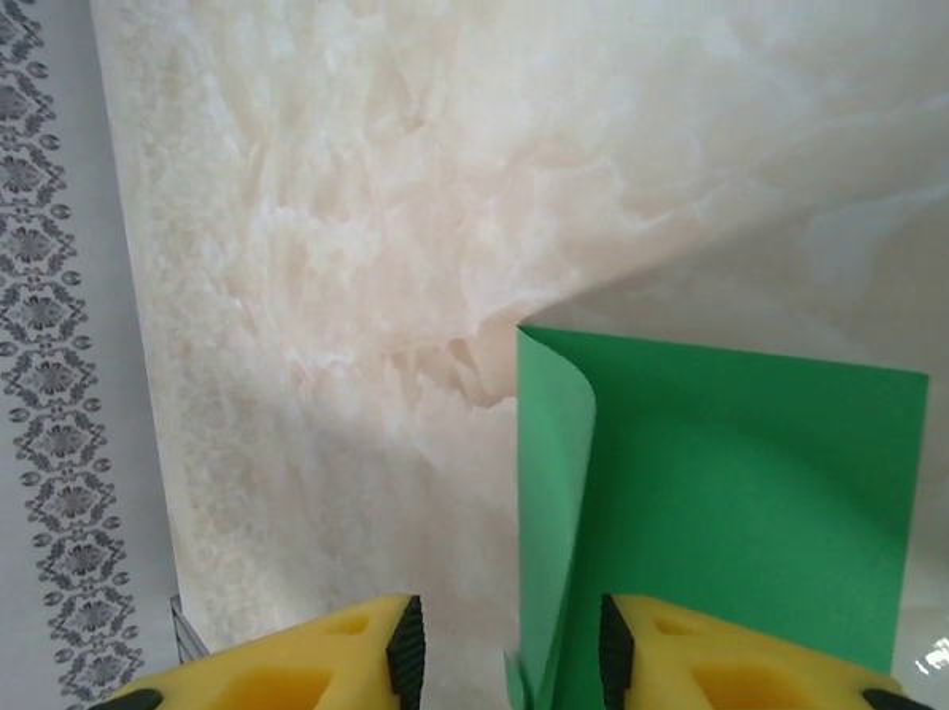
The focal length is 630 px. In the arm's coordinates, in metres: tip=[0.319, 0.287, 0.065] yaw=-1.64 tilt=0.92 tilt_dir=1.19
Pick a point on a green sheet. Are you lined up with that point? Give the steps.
Green sheet: pixel (733, 485)
Spot straight below the gripper: (717, 528)
Error right in the image ≈ 0.002 m
Error up in the image ≈ 0.010 m
Image right, in the arm's axes = (cos(yaw), sin(yaw)) = (cos(-1.64), sin(-1.64)) = (-0.069, -0.998)
Image up, in the arm's axes = (-sin(yaw), cos(yaw)) = (0.998, -0.069)
Move = error right · image right + error up · image up = 0.002 · (-0.069, -0.998) + 0.010 · (0.998, -0.069) = (0.010, -0.003) m
Goal = tip + move = (0.319, 0.287) + (0.010, -0.003) = (0.329, 0.284) m
Distance to move = √(0.010² + (-0.003)²) = 0.010 m
Lined up (within 0.02 m)? 0.010 < 0.02, so yes
